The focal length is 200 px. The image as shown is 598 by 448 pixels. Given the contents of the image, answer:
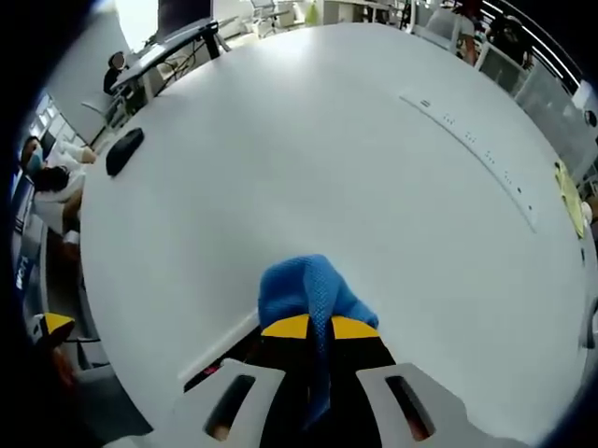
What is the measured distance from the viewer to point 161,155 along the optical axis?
0.205m

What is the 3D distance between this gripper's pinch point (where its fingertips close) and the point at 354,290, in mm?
28

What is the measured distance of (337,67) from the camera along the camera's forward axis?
25.5 cm

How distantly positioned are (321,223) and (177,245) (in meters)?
0.139

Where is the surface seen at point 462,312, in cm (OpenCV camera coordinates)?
(13.8, 7.7, 12.8)

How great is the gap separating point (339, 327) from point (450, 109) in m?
0.353

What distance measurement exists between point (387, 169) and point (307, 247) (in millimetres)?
109

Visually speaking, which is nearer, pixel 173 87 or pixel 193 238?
pixel 193 238

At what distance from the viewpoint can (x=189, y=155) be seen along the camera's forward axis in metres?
0.198

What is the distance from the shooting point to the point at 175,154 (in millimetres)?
201

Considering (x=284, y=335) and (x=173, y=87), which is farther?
(x=173, y=87)

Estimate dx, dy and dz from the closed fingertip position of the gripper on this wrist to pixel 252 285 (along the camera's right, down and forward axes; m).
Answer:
(-0.057, -0.010, 0.019)

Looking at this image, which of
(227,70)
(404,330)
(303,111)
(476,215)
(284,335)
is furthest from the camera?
(227,70)

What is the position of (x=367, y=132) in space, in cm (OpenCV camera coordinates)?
(6.4, -10.8, 19.5)

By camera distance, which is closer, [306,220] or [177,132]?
[306,220]

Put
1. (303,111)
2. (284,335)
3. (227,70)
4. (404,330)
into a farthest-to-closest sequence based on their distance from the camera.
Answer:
(227,70) → (303,111) → (404,330) → (284,335)

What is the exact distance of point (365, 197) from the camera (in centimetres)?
16.8

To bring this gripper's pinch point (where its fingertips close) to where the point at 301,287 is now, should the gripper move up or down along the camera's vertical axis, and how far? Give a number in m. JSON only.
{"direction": "up", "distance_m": 0.018}

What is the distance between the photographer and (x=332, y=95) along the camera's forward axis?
0.222m

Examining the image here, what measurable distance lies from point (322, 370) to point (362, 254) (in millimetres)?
93

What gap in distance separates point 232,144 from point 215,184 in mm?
55

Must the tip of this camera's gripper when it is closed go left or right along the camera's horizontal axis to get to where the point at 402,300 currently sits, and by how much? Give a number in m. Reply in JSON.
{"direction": "right", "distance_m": 0.062}

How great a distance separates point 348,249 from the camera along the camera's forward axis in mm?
154

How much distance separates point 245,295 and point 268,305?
30 mm

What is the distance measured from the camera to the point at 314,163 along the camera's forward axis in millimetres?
182

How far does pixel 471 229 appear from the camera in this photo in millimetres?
154

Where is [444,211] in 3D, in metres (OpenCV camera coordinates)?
(0.131, -0.017, 0.161)
